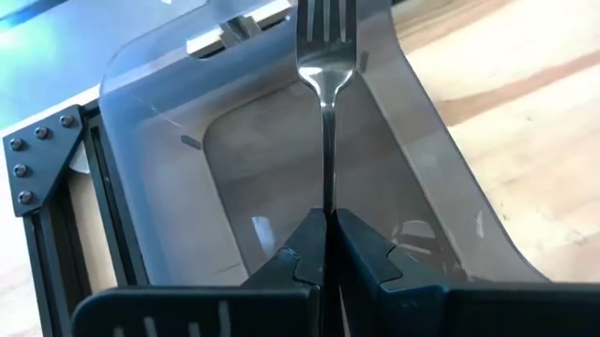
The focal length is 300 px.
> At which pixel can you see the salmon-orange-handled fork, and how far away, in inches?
I can't spot any salmon-orange-handled fork.
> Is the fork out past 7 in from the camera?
No
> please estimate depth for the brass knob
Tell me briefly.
The camera can't see the brass knob from here.
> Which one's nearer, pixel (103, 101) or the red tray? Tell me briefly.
I'd need a view that shows the red tray, and this one doesn't.
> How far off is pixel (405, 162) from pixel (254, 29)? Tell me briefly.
5.3 in
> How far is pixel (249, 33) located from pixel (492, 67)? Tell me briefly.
I'd say 6.4 in.
